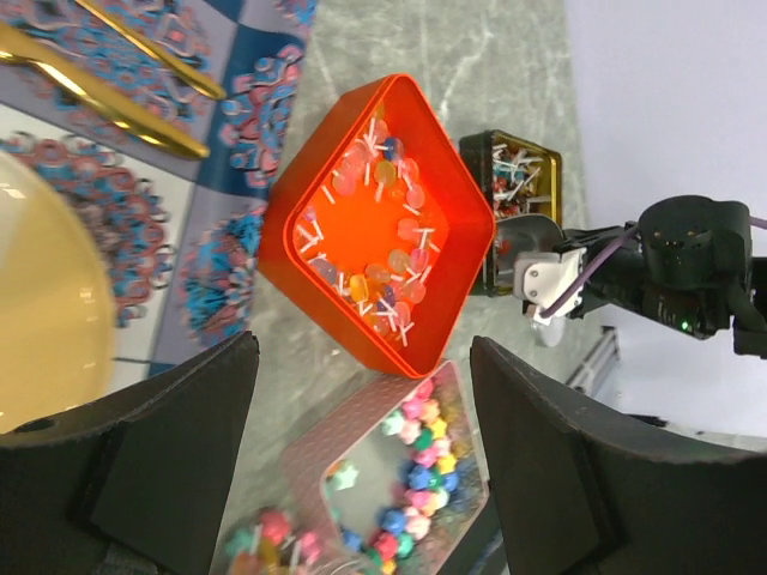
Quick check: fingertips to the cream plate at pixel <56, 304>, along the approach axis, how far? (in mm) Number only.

63

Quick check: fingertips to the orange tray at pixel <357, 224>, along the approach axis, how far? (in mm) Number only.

214

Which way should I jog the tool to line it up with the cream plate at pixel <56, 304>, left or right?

left

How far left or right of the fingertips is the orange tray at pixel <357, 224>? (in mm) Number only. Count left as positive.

17

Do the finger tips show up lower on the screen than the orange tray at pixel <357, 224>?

yes

